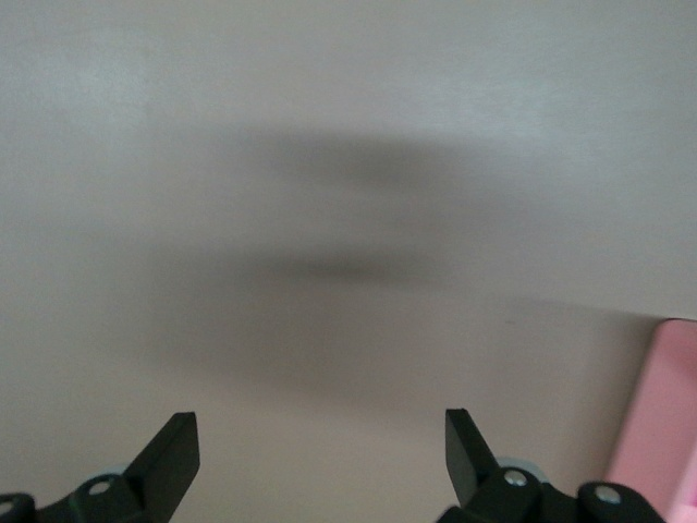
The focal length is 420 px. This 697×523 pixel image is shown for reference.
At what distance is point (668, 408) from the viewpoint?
1.031 feet

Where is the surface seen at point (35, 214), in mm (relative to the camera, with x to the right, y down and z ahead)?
(-336, -52, 444)

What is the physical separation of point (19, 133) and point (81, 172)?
0.251ft

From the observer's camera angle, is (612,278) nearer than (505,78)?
No

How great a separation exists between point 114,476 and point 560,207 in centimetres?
33.5

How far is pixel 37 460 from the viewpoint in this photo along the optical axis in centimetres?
55.0

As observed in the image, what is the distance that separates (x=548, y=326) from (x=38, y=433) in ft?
2.028

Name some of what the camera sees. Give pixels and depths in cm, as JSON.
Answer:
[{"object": "bin", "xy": [665, 420], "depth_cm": 31.4}]

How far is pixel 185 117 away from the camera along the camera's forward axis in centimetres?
37.9

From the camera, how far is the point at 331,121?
0.353 meters

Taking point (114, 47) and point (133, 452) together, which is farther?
point (133, 452)

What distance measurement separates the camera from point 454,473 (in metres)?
0.137

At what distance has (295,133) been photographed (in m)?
0.362

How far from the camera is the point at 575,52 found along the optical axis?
0.993 ft

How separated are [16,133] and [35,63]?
0.243 feet

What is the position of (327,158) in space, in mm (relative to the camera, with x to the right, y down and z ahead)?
(-21, -90, 362)

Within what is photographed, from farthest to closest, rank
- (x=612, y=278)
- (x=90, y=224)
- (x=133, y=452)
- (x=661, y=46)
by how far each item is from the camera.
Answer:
(x=133, y=452) > (x=90, y=224) > (x=612, y=278) > (x=661, y=46)

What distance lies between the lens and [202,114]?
0.376 meters
